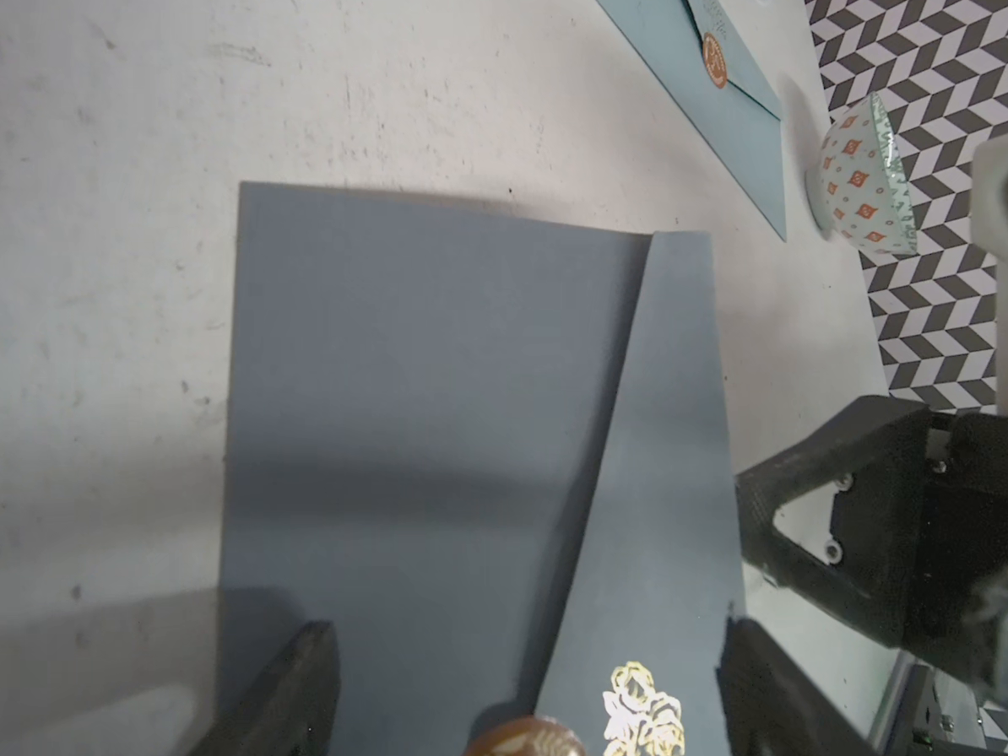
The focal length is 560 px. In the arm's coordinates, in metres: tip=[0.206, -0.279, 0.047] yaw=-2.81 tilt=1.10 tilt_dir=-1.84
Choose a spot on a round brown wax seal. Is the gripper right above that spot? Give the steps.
Round brown wax seal: pixel (517, 753)
Spot straight below the gripper: (405, 620)
Offset right in the picture ≈ 0.011 m
Offset up in the picture ≈ -0.020 m
Picture right, in the arm's axes = (cos(yaw), sin(yaw)) = (cos(-2.81), sin(-2.81)) = (-0.946, -0.326)
Picture up, in the arm's axes = (-sin(yaw), cos(yaw)) = (0.326, -0.946)
Move = offset right · picture right + offset up · picture up = 0.011 · (-0.946, -0.326) + (-0.020) · (0.326, -0.946) = (-0.017, 0.015) m
New position = tip + move = (0.206, -0.279) + (-0.017, 0.015) = (0.189, -0.264) m
Distance to move = √((-0.017)² + 0.015²) = 0.023 m
Lined up (within 0.02 m)? 0.023 ≥ 0.02, so no
